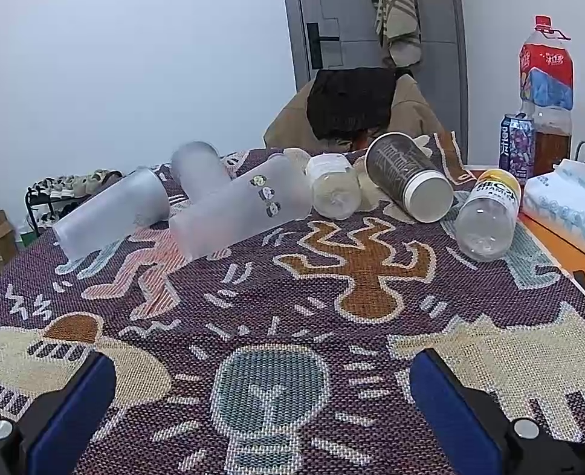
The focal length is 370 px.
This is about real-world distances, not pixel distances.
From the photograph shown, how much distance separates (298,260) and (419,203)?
0.527 feet

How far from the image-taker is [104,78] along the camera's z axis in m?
1.720

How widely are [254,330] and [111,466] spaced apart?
0.498 feet

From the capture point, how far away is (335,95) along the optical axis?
1.082 meters

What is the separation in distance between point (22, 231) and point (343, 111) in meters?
2.330

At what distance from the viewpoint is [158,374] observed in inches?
9.76

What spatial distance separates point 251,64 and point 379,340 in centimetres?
173.7

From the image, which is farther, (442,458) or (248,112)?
(248,112)

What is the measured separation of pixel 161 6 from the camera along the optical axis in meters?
1.556

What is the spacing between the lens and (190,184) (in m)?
0.522

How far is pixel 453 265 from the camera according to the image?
0.345 m

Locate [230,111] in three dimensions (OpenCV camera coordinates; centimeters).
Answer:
(-30.9, -64.8, 181.2)

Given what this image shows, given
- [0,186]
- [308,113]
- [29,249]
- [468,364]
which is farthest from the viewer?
[0,186]

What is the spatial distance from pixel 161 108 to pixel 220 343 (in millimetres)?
1830

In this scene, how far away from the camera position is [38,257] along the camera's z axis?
15.99 inches

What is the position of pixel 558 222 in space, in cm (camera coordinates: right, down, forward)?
(33.0, -2.1, 37.3)

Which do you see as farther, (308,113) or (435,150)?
(308,113)

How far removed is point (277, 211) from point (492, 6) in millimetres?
1536

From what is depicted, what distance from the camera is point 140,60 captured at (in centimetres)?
168.3

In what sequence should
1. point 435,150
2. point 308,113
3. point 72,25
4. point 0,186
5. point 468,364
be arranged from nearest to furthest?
point 468,364
point 435,150
point 308,113
point 72,25
point 0,186

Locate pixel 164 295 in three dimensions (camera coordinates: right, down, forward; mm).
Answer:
(-123, 56, 342)

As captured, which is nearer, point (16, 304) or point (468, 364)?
point (468, 364)

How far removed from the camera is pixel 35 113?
1791mm
